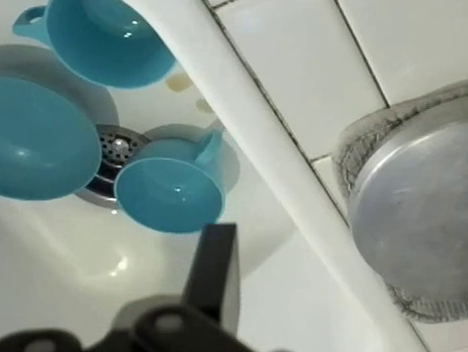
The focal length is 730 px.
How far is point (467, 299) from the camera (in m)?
0.45
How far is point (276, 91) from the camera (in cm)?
38.4
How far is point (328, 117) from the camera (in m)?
0.40
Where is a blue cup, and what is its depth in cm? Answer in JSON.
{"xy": [101, 37], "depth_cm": 54.8}
